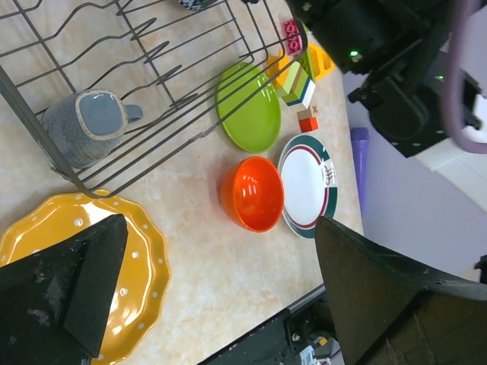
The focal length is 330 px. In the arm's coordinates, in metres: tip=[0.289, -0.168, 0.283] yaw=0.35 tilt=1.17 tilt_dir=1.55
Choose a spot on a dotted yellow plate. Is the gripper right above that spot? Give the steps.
Dotted yellow plate: at (68, 212)
Going straight down, the gripper lands at: (54, 231)
Error right in the image ~ 0.009 m
Error up in the image ~ 0.019 m
Image right, in the arm's axes = (cos(yaw), sin(yaw)) = (cos(0.35), sin(0.35)) = (0.939, 0.343)
Image up, in the arm's axes = (-sin(yaw), cos(yaw)) = (-0.343, 0.939)
Move = error right * image right + error up * image up = 0.009 * (0.939, 0.343) + 0.019 * (-0.343, 0.939) = (0.002, 0.021) m
Goal = tip + move = (0.289, -0.168) + (0.002, 0.021) = (0.291, -0.147) m
Length of the move = sqrt(0.002**2 + 0.021**2) = 0.021 m
Lined up (within 0.02 m)? 0.021 >= 0.02, so no
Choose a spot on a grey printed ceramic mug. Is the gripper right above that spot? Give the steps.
Grey printed ceramic mug: at (84, 122)
Going straight down, the gripper lands at: (54, 231)
Error right in the image ~ -0.016 m (as if seen from straight overhead; perspective puts the point's pixel right of the landing spot)
Error up in the image ~ 0.086 m
Image right, in the arm's axes = (cos(yaw), sin(yaw)) = (cos(0.35), sin(0.35)) = (0.939, 0.343)
Image up, in the arm's axes = (-sin(yaw), cos(yaw)) = (-0.343, 0.939)
Move = error right * image right + error up * image up = -0.016 * (0.939, 0.343) + 0.086 * (-0.343, 0.939) = (-0.045, 0.075) m
Goal = tip + move = (0.289, -0.168) + (-0.045, 0.075) = (0.244, -0.093) m
Length of the move = sqrt((-0.045)**2 + 0.075**2) = 0.087 m
Lined up (within 0.02 m)? 0.087 >= 0.02, so no
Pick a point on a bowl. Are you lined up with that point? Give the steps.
Bowl: at (252, 193)
Going straight down, the gripper lands at: (54, 231)
Error right in the image ~ 0.274 m
Error up in the image ~ 0.061 m
Image right, in the arm's axes = (cos(yaw), sin(yaw)) = (cos(0.35), sin(0.35)) = (0.939, 0.343)
Image up, in the arm's axes = (-sin(yaw), cos(yaw)) = (-0.343, 0.939)
Move = error right * image right + error up * image up = 0.274 * (0.939, 0.343) + 0.061 * (-0.343, 0.939) = (0.236, 0.151) m
Goal = tip + move = (0.289, -0.168) + (0.236, 0.151) = (0.525, -0.017) m
Length of the move = sqrt(0.236**2 + 0.151**2) = 0.280 m
Lined up (within 0.02 m)? 0.280 >= 0.02, so no
